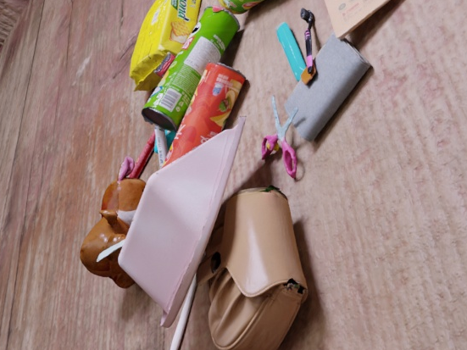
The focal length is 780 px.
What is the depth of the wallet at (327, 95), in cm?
104.5
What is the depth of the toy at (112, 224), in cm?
132.3
